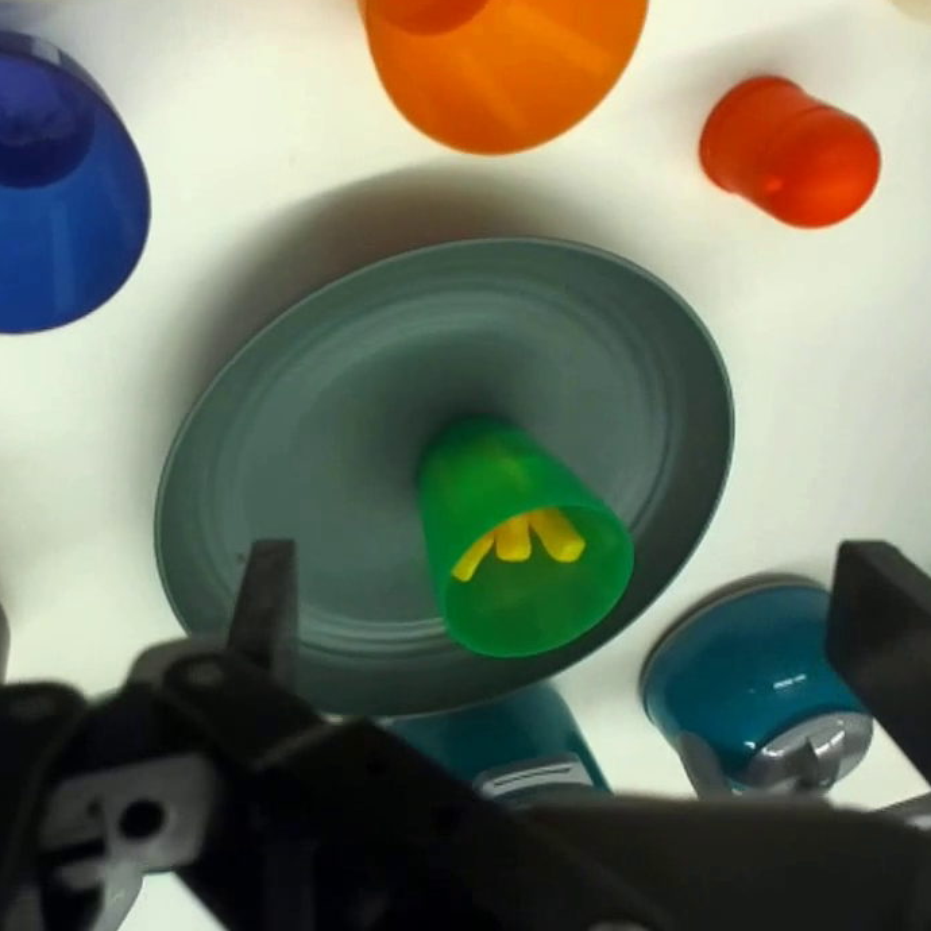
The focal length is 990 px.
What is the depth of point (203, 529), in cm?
42.3
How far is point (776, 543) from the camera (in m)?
0.533
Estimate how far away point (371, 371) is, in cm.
40.5
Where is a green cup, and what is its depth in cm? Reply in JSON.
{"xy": [534, 602], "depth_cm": 41.3}
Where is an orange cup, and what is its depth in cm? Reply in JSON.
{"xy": [787, 150], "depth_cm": 34.0}
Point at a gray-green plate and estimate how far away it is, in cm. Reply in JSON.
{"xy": [529, 332], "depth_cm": 41.1}
